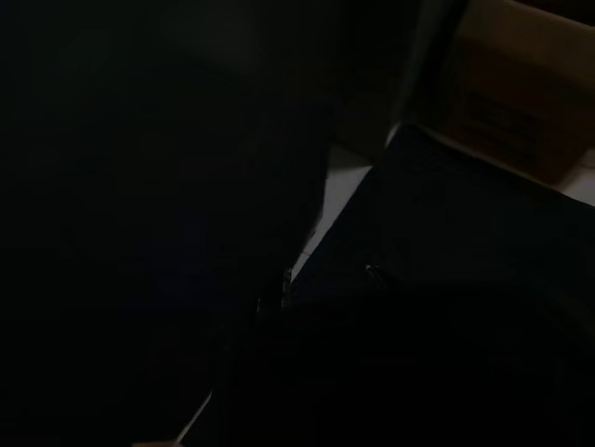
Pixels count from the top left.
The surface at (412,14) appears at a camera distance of 583 mm.
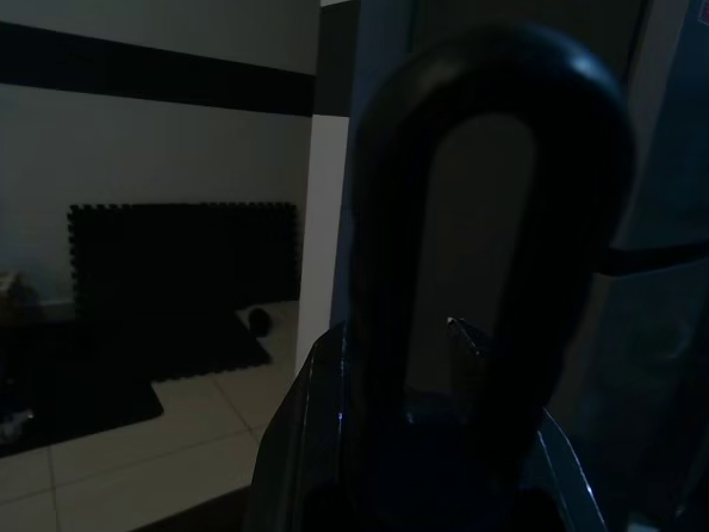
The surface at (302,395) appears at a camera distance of 77 mm.
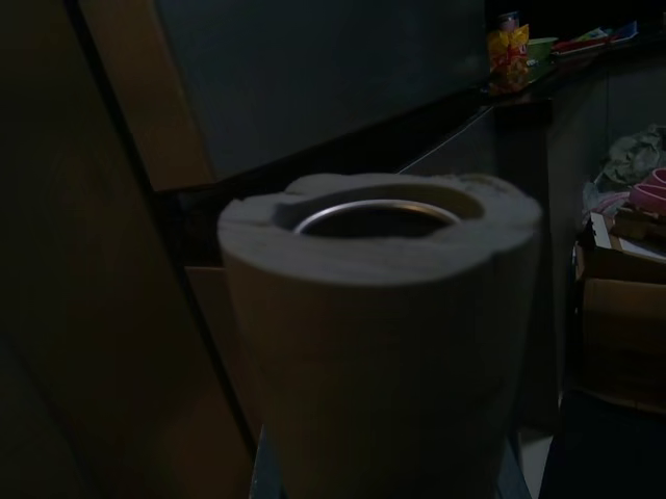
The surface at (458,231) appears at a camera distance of 66 mm.
